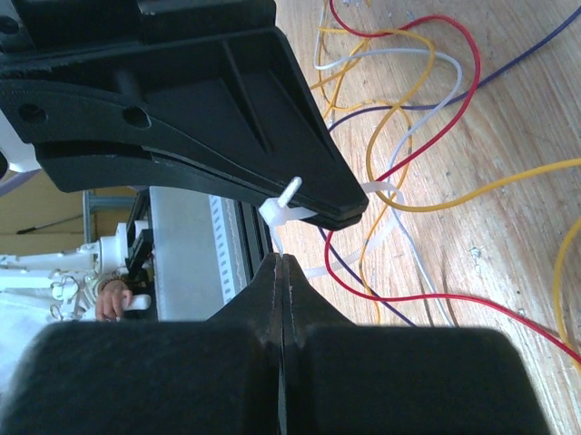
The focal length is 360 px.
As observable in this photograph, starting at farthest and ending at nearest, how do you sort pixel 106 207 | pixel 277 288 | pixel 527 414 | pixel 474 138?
1. pixel 106 207
2. pixel 474 138
3. pixel 277 288
4. pixel 527 414

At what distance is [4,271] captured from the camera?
968 millimetres

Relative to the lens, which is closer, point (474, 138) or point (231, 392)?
point (231, 392)

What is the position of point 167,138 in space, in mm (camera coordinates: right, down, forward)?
(-43, -28, 122)

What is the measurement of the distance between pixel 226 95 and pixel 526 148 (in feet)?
0.399

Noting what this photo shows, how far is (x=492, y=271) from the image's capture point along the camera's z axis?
156 mm

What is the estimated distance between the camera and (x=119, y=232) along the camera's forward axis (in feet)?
3.522

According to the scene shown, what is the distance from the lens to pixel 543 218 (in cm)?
13.8

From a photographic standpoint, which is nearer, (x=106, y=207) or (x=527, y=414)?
(x=527, y=414)

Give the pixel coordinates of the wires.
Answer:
(371, 145)

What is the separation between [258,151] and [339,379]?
0.332 ft

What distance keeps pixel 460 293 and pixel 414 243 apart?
35mm

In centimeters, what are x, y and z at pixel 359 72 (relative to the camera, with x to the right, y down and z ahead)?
(4.3, -9.4, 22.6)

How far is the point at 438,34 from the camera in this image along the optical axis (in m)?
0.177

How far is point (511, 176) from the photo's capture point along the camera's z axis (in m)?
0.147

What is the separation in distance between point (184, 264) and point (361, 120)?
43.1cm

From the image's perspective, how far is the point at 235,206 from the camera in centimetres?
39.1

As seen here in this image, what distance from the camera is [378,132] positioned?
0.660 feet
